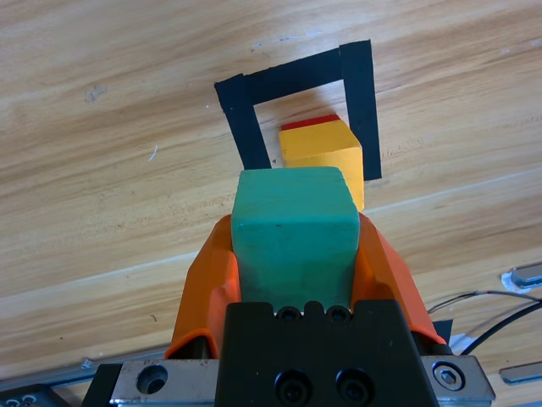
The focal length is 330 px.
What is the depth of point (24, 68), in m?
0.20
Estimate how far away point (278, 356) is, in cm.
6.6
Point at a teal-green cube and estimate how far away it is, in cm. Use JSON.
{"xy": [294, 216], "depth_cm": 10.7}
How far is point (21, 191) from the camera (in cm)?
25.1
